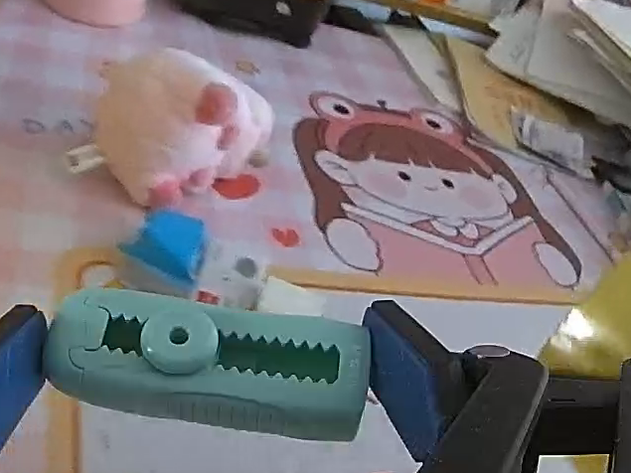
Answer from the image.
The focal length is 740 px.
length estimate for the teal cutter: 6 centimetres
the teal cutter grasp width: 2 centimetres
farther from camera (the pink plush toy at (175, 122) vs the teal cutter): The pink plush toy
